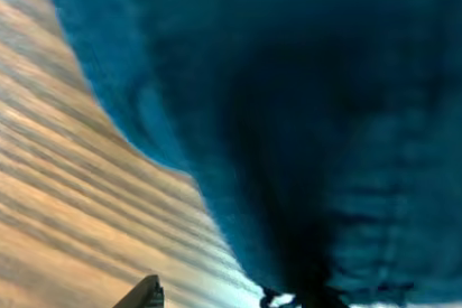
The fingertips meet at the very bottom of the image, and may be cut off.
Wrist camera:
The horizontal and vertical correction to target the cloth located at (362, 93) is 38 mm right and 45 mm up.
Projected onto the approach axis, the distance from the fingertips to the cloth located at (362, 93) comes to 33 mm.
